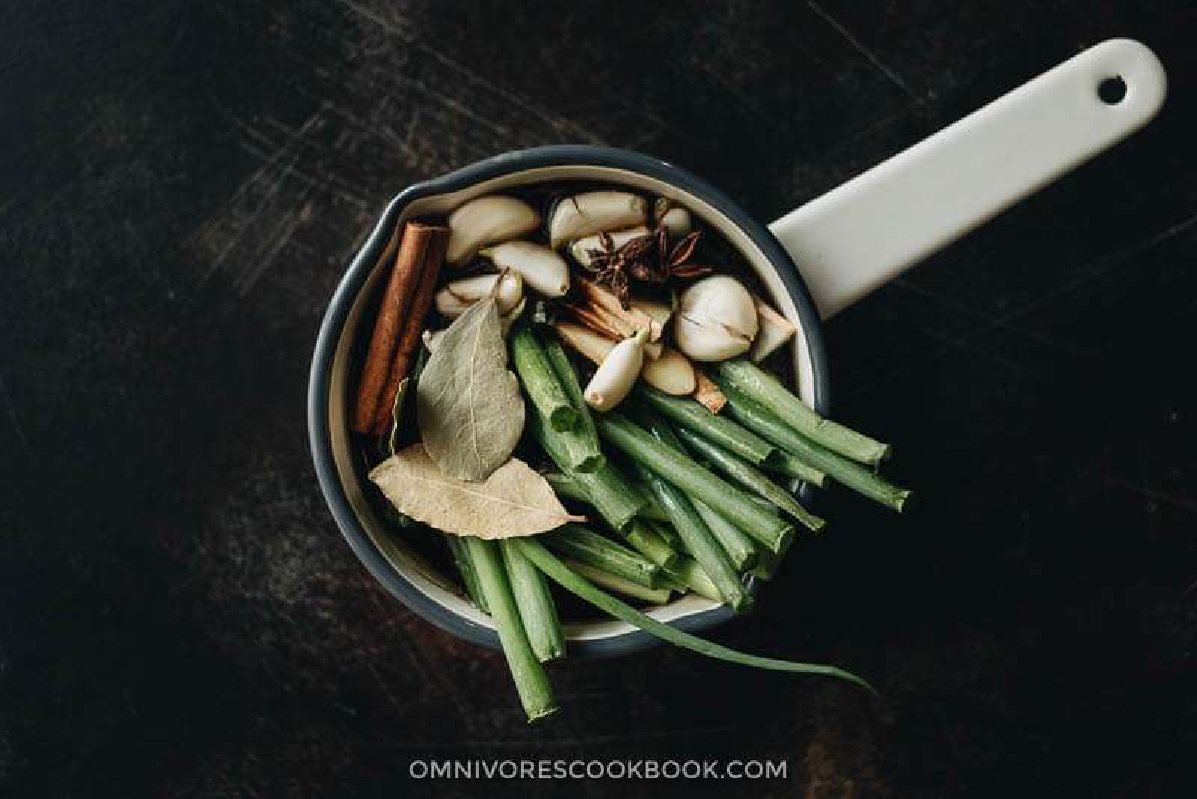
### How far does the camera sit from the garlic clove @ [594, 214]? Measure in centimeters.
Approximately 42.1 cm.

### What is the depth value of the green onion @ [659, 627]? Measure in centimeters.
The green onion @ [659, 627] sits about 39.4 cm away.

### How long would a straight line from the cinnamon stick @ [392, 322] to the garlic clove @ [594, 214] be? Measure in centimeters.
I get 7.6 cm.

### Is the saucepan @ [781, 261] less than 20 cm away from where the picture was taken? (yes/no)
no

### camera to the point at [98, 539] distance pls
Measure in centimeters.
Its depth is about 49.1 cm.

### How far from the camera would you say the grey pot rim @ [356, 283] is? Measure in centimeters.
Around 39.4 cm.

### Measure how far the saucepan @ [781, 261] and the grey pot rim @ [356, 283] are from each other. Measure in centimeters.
I get 13.2 cm.

